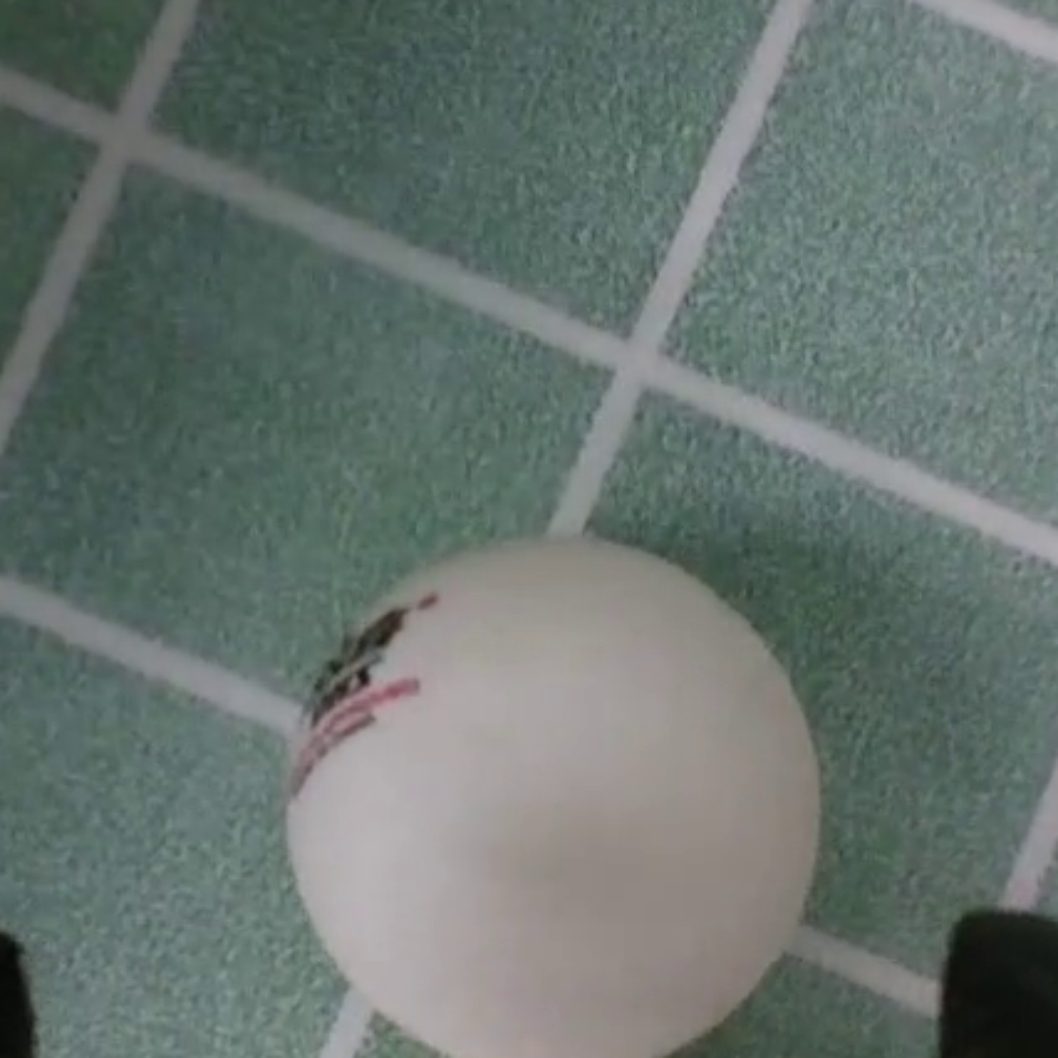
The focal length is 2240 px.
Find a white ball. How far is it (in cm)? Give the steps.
Position in the image: (548, 759)
Edge pixels: (394, 1019), (717, 598)
Apparent span = √((717 − 394)² + (1019 − 598)²) = 531 px
Real span ≈ 3.8 cm
Depth = focal length × real span ÷ apparent span = 2240 × 3.8 ÷ 531 = 16.0 cm
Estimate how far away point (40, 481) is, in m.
0.187
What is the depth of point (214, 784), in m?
0.187
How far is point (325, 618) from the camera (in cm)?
18.8
